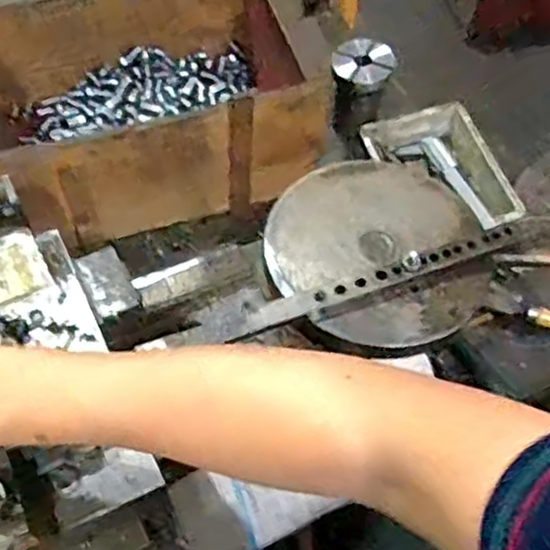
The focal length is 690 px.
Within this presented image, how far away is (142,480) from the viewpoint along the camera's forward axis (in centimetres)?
43.0

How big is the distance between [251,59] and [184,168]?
0.742ft

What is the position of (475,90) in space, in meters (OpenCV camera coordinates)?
(0.591, -0.547, 2.141)

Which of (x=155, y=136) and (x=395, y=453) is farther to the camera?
(x=155, y=136)

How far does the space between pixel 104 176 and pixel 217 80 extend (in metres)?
0.243

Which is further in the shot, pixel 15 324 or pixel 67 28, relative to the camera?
pixel 67 28

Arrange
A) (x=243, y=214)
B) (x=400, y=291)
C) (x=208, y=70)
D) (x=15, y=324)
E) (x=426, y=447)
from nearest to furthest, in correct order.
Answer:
(x=426, y=447) < (x=15, y=324) < (x=400, y=291) < (x=243, y=214) < (x=208, y=70)

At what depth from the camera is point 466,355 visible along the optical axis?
2.298 ft

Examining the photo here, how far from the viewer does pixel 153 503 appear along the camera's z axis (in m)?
0.457

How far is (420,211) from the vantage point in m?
0.621

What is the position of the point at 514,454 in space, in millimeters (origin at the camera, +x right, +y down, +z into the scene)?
(89, 67, 262)

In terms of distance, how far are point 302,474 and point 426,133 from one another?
61.3cm

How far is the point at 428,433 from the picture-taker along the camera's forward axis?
0.929 ft

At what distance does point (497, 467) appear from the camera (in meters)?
0.263

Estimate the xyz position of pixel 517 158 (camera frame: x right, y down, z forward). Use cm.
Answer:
(65.4, -31.4, 195.0)

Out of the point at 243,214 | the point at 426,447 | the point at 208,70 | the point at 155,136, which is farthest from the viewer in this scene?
the point at 208,70

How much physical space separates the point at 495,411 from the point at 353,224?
0.350m

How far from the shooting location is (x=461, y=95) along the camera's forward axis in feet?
7.213

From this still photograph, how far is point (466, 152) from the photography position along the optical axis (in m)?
0.832

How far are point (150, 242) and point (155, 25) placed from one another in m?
0.275

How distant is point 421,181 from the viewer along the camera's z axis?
637 mm

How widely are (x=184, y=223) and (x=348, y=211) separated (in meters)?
0.224
